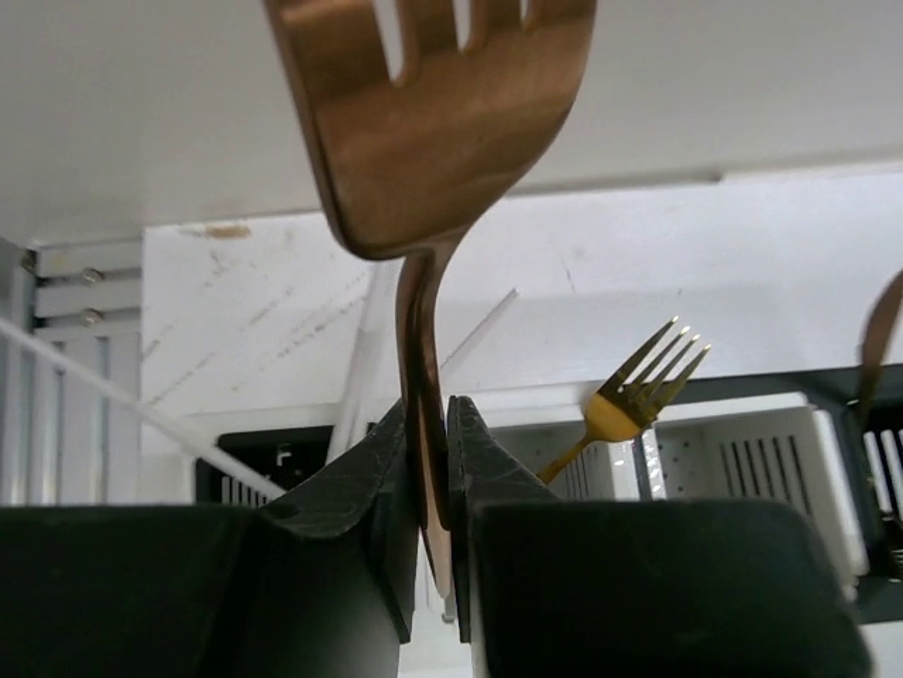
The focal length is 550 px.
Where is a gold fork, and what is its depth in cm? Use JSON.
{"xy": [622, 408], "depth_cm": 22.6}
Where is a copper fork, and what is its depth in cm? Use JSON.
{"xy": [415, 151], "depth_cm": 8.7}
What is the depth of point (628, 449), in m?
0.23
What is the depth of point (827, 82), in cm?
31.9
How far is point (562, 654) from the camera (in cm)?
2.9
